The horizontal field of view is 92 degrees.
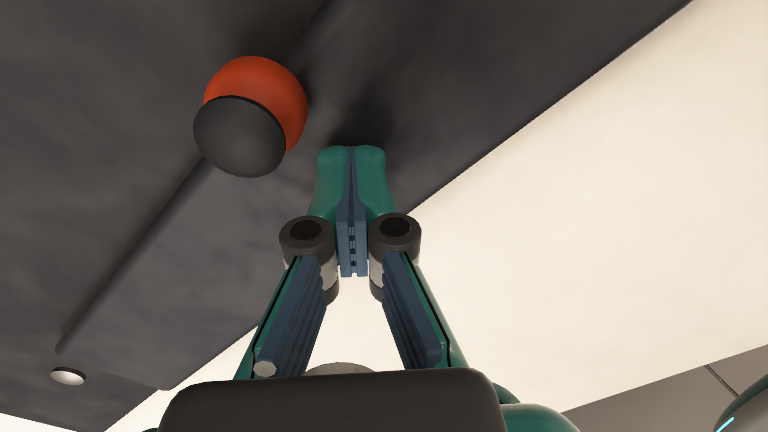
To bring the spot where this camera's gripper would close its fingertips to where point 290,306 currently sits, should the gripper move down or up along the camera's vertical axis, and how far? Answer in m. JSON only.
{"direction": "down", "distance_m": 0.029}

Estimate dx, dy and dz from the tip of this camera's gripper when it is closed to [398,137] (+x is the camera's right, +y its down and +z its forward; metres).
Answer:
(0.017, -0.021, 0.001)

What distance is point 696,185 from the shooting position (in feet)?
0.588

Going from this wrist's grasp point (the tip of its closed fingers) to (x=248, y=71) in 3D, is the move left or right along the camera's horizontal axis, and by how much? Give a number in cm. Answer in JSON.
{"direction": "left", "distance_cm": 2.9}

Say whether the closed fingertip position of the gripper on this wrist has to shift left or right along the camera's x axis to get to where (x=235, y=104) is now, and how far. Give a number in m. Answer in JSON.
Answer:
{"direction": "left", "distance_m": 0.029}

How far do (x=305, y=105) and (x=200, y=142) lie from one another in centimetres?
3.6

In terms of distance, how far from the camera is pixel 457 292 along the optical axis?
0.758 ft

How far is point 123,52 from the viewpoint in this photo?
13.0 centimetres

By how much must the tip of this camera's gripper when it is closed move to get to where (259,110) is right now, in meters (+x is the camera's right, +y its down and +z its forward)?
(-0.023, -0.021, -0.034)

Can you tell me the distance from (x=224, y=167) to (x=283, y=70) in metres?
0.036

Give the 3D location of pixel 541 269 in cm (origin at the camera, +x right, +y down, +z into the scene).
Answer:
(9.3, 3.1, 21.8)

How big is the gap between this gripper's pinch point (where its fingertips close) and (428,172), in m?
0.032

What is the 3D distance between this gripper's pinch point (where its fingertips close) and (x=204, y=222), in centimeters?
7.4

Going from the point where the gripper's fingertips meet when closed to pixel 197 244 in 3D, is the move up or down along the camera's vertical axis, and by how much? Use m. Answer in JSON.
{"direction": "down", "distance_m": 0.022}

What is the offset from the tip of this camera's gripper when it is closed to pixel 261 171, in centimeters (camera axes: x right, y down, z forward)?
(-2.6, -0.5, -2.3)

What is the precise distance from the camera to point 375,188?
117 mm

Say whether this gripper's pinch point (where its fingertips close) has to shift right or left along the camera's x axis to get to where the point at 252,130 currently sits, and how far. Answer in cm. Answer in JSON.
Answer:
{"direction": "left", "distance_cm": 2.5}

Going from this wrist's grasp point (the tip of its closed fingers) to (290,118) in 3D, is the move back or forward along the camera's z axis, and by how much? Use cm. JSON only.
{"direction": "back", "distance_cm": 1.8}

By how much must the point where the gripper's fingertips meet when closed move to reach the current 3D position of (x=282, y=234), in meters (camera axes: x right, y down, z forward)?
(-0.016, 0.013, -0.036)

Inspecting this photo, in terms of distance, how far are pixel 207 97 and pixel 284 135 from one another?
0.095ft
